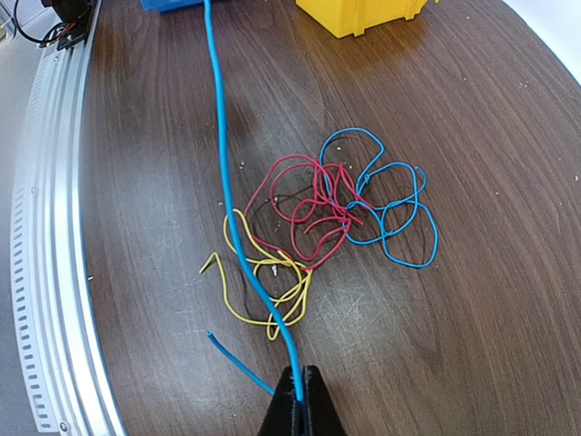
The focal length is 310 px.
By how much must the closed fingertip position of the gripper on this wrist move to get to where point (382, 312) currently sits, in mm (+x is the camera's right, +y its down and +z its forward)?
(68, 21, 138)

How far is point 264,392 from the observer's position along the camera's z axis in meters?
0.214

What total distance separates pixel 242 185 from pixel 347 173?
0.093 meters

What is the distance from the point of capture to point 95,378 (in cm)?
21.8

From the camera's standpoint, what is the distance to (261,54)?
32.9cm

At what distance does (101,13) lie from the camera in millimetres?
419

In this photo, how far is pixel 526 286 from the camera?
225 millimetres

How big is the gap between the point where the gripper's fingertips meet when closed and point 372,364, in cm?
15.1

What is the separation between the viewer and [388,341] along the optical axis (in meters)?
0.222

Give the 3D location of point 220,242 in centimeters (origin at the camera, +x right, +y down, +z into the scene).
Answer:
(-6.4, 2.2, 25.7)

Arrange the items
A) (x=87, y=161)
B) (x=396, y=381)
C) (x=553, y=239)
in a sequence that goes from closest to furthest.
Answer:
(x=396, y=381) < (x=553, y=239) < (x=87, y=161)

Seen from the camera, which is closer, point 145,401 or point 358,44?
point 145,401

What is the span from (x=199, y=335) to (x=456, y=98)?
1.152 ft

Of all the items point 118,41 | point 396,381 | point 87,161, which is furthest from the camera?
point 118,41

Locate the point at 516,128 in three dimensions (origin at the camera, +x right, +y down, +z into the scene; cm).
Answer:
(25.4, -10.0, 28.0)

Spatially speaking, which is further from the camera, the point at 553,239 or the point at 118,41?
the point at 118,41

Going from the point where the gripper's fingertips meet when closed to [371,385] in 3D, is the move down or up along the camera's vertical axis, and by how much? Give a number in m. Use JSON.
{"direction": "down", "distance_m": 0.078}

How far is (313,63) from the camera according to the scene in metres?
0.320

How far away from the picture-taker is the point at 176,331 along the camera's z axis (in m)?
0.233

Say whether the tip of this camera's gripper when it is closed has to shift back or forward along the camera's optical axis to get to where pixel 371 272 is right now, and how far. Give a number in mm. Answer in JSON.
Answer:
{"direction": "forward", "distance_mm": 149}

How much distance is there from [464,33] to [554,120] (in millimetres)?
172

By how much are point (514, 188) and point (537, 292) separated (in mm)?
107

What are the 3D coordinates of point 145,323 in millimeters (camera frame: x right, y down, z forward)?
(-130, 94, 236)

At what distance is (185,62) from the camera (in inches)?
13.23

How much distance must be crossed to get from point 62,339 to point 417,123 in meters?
0.421

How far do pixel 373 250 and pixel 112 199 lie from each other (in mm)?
258
